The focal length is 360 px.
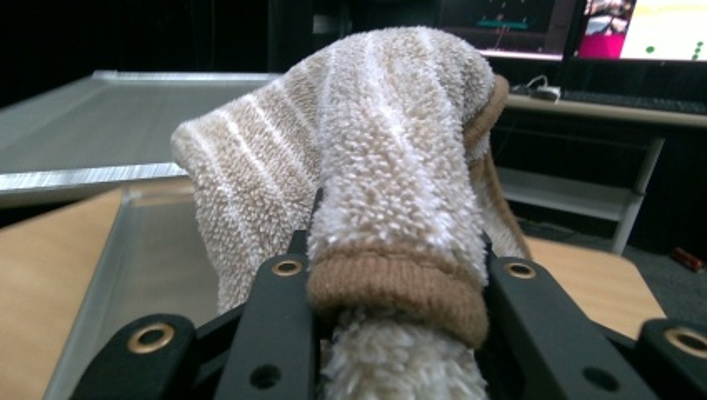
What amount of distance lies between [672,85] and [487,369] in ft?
6.12

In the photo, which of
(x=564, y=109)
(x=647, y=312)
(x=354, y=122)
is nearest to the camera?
(x=354, y=122)

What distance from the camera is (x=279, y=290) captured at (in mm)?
72

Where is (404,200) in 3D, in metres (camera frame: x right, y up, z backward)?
(0.010, 0.000, -0.069)

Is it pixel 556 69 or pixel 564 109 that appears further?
pixel 556 69

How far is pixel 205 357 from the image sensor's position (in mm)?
69

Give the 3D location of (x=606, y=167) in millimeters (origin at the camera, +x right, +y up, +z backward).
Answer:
(1129, 145, -1604)

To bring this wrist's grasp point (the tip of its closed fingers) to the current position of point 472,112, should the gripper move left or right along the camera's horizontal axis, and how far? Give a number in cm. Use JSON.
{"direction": "right", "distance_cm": 2.9}

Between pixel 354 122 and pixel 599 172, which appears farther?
pixel 599 172

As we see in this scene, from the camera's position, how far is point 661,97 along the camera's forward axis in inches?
56.61

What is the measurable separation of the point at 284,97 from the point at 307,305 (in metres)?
0.09

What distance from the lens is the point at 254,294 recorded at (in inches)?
2.76

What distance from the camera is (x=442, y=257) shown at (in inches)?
2.48

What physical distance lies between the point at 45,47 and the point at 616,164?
214.1 cm

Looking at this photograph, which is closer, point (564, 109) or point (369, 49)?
point (369, 49)

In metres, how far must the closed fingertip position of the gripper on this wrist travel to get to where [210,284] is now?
0.35

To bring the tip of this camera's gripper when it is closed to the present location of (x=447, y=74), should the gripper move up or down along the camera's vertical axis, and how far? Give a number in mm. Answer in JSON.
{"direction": "up", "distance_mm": 42}

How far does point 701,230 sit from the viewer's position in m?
1.67

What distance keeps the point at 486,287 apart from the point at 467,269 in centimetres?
1.5

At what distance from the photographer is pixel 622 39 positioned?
1.35 meters

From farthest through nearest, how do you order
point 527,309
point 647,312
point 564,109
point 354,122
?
point 564,109, point 647,312, point 354,122, point 527,309

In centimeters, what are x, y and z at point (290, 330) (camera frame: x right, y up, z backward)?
(-1.0, -2.2, -6.0)

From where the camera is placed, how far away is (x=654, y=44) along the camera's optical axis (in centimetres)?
129.6

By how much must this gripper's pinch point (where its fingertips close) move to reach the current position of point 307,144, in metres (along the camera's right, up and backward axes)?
(-0.024, 0.025, -0.008)

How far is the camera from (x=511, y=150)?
1814 mm

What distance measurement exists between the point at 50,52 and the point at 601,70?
2107 millimetres

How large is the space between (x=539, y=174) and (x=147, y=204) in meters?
1.70
